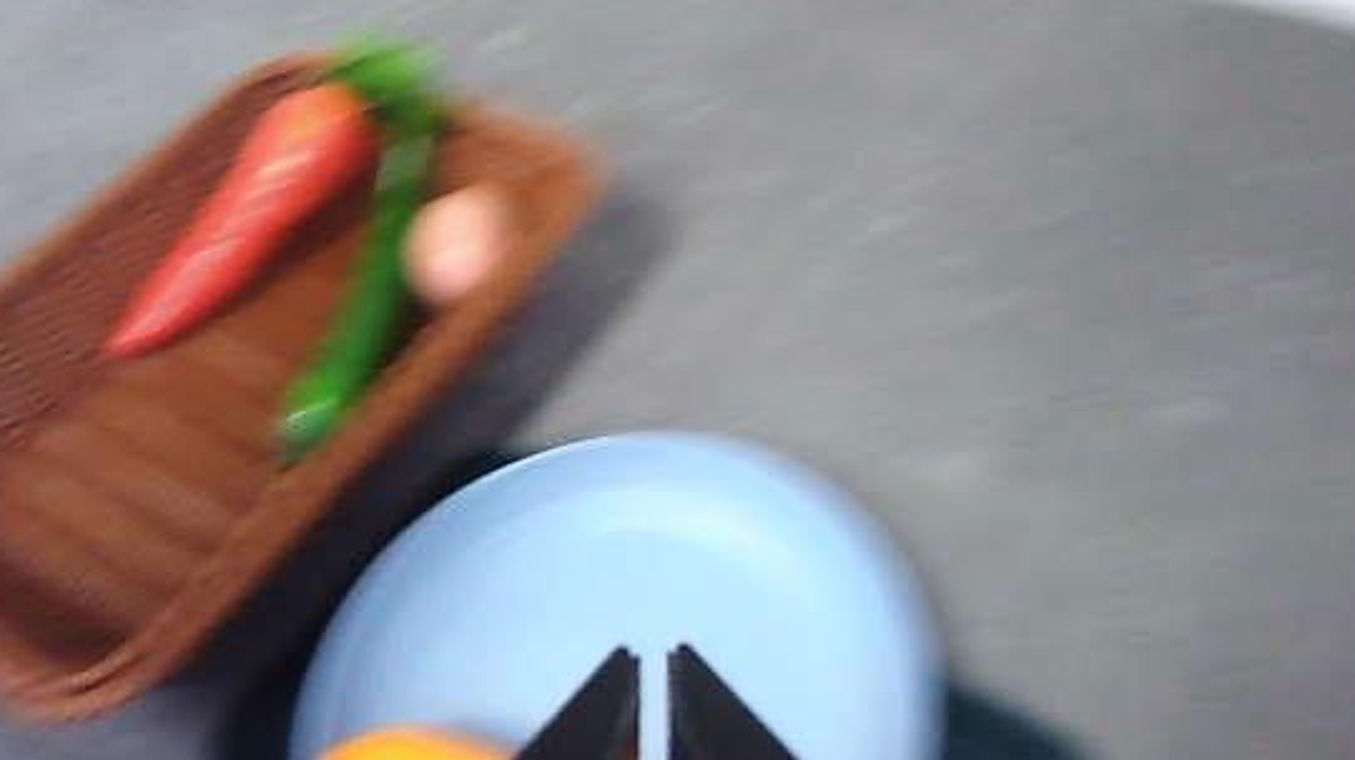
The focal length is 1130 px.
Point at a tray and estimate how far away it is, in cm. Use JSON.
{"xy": [56, 512], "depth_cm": 45.6}
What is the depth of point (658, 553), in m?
0.426
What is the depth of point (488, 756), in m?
0.357
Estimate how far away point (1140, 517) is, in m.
0.427
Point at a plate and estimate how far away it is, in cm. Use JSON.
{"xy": [646, 543], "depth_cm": 42.8}
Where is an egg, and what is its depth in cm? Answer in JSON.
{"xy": [457, 237], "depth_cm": 47.5}
